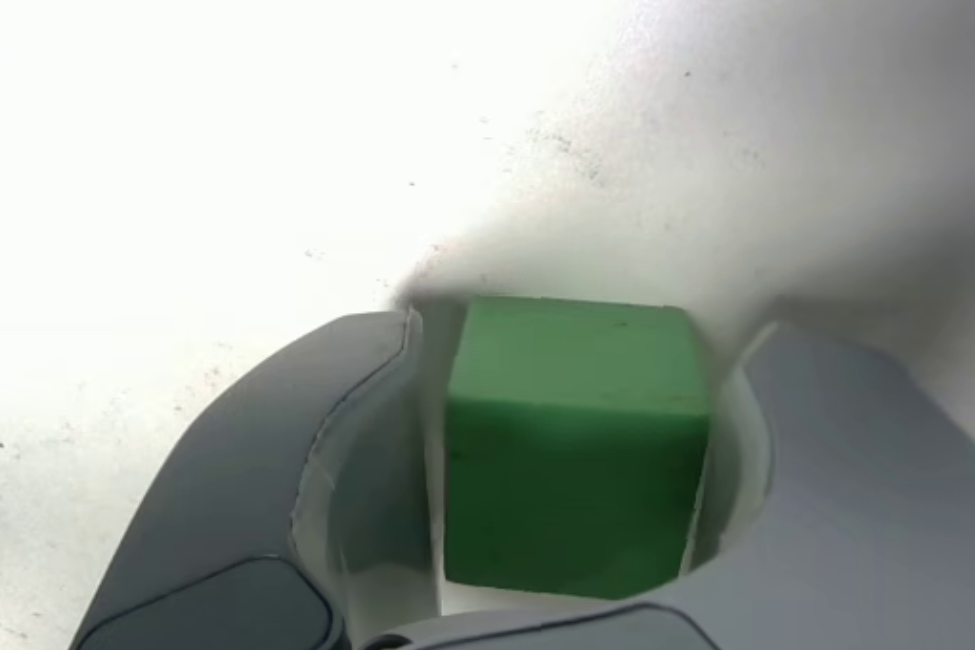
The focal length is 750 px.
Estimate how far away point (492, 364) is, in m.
0.124
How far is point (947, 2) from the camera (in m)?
0.111
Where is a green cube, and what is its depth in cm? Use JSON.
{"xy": [570, 444], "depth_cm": 11.5}
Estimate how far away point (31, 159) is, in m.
0.149
